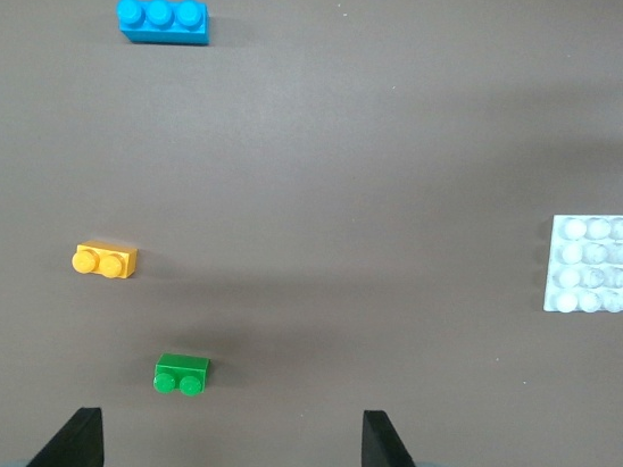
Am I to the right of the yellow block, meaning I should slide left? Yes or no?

yes

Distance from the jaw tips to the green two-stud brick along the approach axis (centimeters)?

37.0

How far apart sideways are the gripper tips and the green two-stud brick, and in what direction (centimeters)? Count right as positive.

-8.9

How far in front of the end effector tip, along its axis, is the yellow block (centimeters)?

35.1

